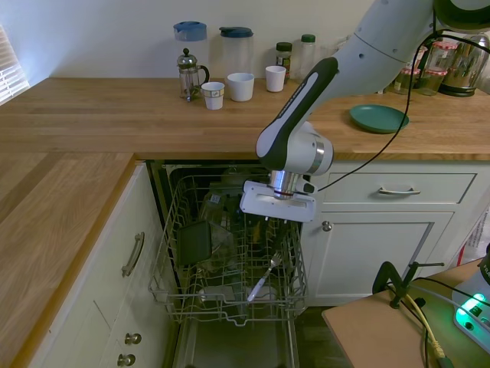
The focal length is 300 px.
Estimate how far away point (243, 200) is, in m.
0.766
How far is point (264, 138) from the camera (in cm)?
64.6
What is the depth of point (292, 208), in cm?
79.0
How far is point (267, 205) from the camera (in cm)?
77.7
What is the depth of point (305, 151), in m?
0.643
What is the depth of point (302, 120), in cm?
59.3
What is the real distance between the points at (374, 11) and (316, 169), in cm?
31.0
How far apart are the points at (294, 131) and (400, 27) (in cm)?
24.2
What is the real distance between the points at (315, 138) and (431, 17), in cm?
28.6
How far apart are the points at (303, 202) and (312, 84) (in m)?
0.329
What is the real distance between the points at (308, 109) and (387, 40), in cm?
16.8
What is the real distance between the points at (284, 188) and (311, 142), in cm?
14.8
